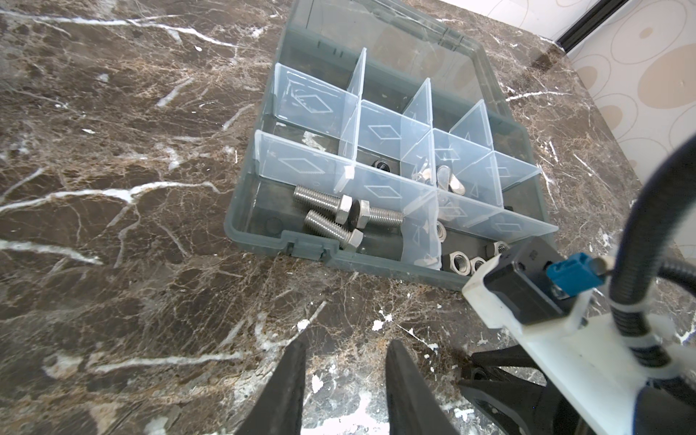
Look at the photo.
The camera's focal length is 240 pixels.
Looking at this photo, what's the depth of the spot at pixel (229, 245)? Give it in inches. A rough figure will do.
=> 8 in.
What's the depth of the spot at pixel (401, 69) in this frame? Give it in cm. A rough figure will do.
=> 34 cm.
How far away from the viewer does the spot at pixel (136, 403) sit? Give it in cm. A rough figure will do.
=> 15 cm.
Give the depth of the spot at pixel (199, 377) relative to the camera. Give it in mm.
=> 159 mm.
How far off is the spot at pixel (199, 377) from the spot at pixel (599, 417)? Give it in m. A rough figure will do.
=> 0.22 m.
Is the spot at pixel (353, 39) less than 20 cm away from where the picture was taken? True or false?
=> False.
